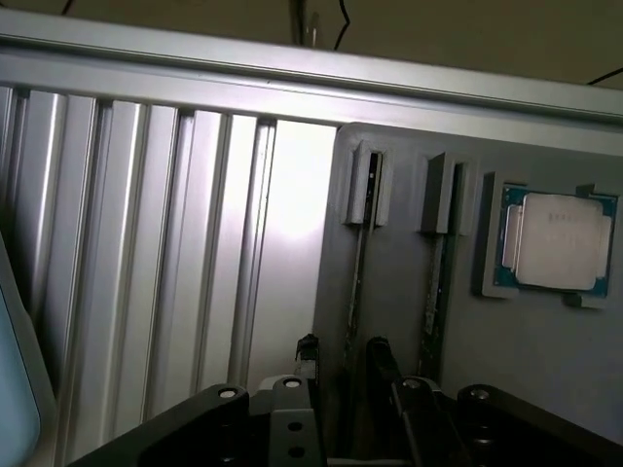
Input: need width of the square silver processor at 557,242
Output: Around 48 millimeters across.
